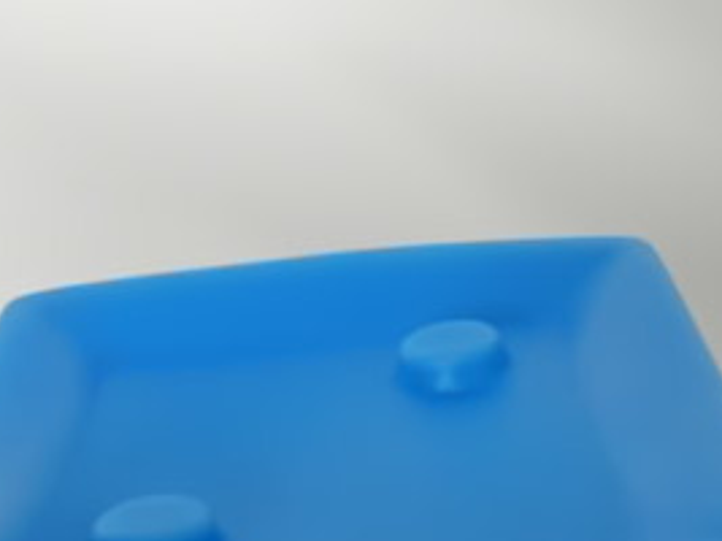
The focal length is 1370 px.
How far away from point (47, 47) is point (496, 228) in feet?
0.299

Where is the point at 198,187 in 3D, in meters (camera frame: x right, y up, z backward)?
(-0.031, 0.016, -0.261)

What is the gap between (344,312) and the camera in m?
0.108

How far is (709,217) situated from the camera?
0.861ft

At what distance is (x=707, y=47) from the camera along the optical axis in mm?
252

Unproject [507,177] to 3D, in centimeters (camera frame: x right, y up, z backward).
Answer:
(2.8, 1.8, -26.0)

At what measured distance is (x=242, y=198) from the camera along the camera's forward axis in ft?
0.859

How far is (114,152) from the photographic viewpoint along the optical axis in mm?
259

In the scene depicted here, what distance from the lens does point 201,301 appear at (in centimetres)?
10.9

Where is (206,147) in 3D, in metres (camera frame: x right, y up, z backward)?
(-0.029, 0.023, -0.259)

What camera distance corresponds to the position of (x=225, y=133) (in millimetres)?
258

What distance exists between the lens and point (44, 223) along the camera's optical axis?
0.865ft

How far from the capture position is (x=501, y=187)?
0.261 metres

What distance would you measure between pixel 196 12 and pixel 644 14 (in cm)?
8.3
